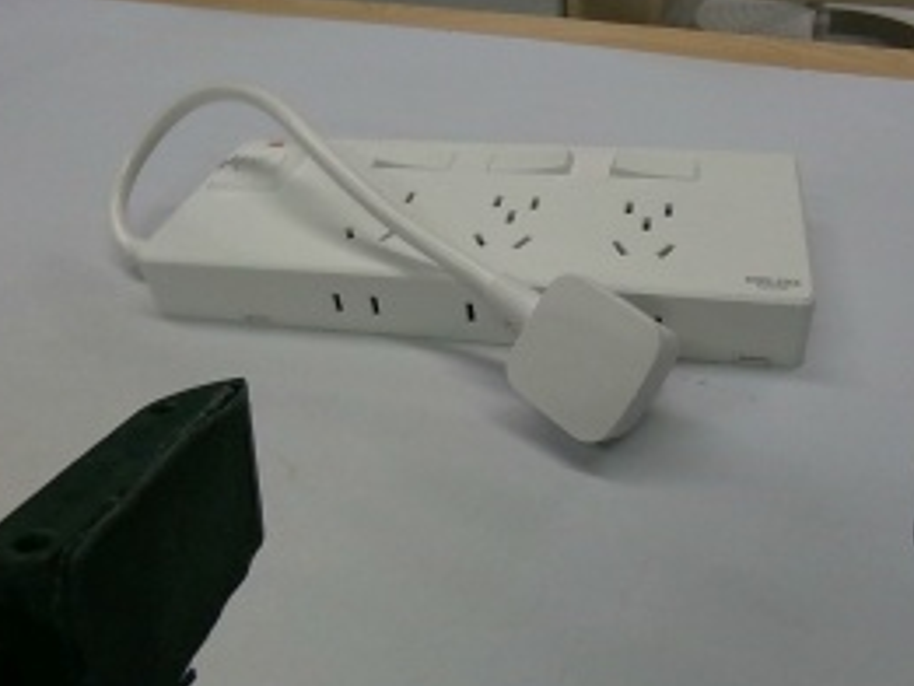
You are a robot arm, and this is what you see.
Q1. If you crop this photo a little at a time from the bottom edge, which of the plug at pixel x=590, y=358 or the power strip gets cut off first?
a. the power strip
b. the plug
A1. b.

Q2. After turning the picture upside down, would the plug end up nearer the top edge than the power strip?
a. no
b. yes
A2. b.

